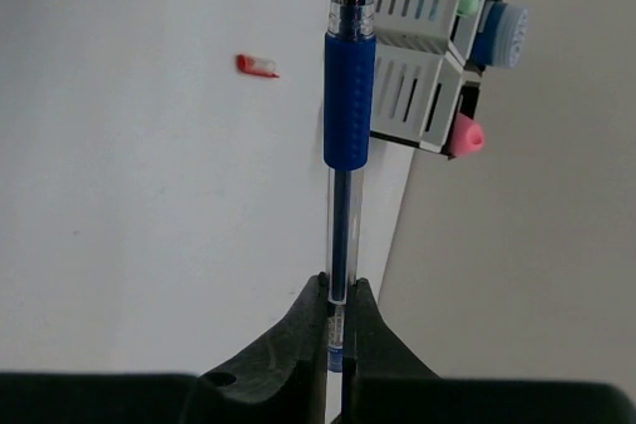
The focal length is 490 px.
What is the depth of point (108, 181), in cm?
28.3
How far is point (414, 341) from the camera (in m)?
0.806
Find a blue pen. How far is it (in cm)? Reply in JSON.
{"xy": [351, 33], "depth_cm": 9.5}
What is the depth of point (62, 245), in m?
0.268
